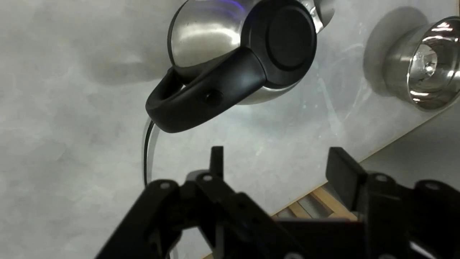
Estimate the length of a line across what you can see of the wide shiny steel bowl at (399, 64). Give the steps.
Physical size: about 16.3 cm
Edges: (421, 26), (421, 109)
Size in pixels = 109 - 26 = 83 px
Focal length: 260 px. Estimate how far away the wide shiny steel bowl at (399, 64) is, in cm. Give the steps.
Depth = focal length * physical size / size in pixels = 260 * 16.3 / 83 = 51.1 cm
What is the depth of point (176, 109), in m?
0.243
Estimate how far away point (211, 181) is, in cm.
11.9
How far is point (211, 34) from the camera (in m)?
0.269
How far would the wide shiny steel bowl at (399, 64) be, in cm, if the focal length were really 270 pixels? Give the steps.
Depth = focal length * physical size / size in pixels = 270 * 16.3 / 83 = 53.0 cm
